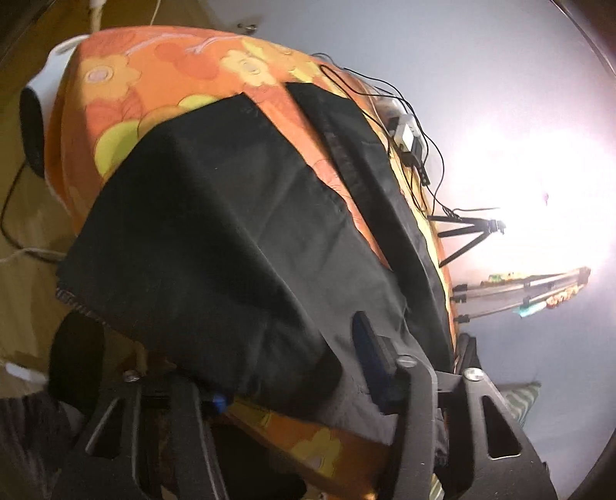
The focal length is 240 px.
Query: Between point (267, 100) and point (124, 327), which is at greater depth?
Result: Point (267, 100)
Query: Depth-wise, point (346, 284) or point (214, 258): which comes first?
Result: Point (214, 258)
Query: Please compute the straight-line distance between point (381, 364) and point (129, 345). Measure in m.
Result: About 0.102 m
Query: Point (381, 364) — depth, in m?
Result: About 0.075 m
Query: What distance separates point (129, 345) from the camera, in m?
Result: About 0.075 m
